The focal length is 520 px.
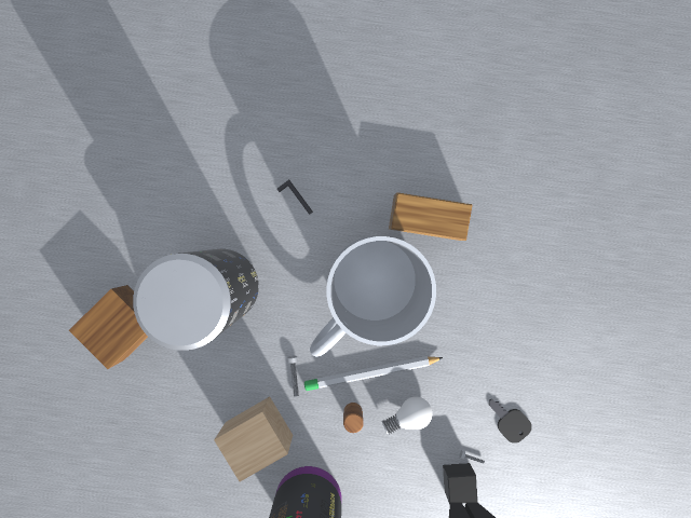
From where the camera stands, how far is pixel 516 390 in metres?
0.476

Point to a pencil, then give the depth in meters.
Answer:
(369,372), 0.467 meters

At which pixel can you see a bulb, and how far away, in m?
(409, 416), 0.451 m

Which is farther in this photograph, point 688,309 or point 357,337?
point 688,309

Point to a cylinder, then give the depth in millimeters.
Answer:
(353, 418), 446 millimeters

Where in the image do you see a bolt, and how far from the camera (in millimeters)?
(294, 373), 469 millimeters

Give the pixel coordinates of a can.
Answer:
[193, 297]

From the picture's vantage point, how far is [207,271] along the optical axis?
1.146 feet

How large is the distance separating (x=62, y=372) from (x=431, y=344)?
0.336 m

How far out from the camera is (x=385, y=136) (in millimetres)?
465

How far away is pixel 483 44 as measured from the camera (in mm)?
461

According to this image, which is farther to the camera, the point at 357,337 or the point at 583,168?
the point at 583,168

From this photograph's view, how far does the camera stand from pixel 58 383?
1.564ft

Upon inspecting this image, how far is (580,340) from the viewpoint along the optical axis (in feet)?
1.553

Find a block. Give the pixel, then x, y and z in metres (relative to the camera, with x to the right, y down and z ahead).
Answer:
(430, 216), at (0.071, -0.036, 0.437)

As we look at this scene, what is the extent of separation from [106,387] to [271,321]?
0.534 ft

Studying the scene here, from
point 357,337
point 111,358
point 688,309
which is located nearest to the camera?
point 357,337

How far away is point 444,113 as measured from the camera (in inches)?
18.28

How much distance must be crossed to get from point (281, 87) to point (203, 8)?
3.82 inches

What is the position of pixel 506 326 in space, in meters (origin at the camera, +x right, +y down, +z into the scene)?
(0.146, 0.061, 0.473)

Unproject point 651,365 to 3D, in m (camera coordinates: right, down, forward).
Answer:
(0.277, 0.096, 0.474)

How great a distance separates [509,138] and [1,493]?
1.848 ft

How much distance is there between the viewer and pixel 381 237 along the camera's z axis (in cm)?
37.3
